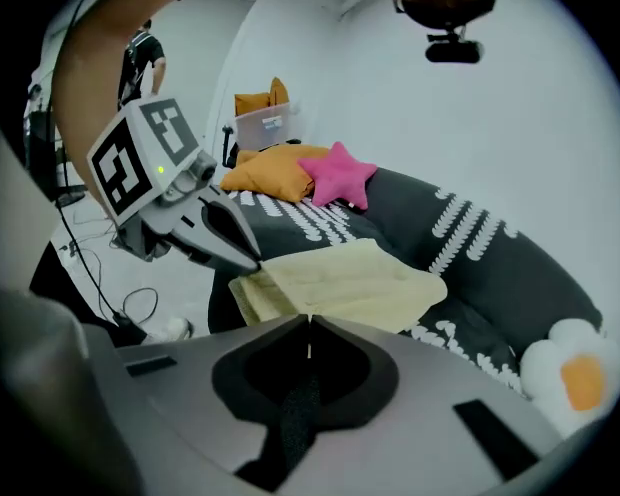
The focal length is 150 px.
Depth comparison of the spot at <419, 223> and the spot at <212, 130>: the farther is the spot at <212, 130>.
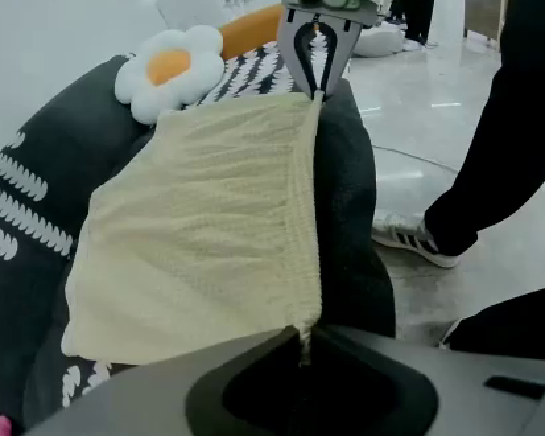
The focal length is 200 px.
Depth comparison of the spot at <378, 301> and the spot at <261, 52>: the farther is the spot at <261, 52>.
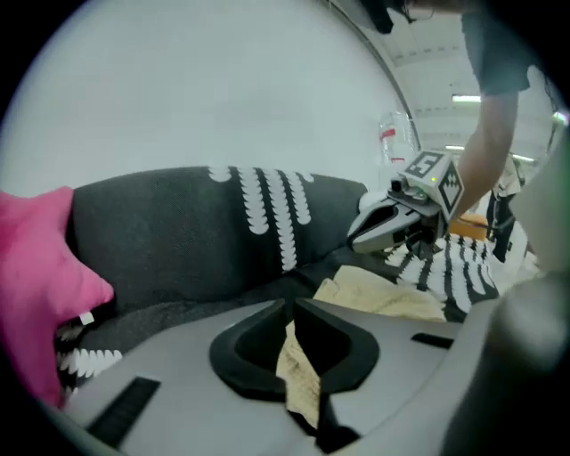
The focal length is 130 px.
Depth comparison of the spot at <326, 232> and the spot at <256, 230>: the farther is the spot at <326, 232>.
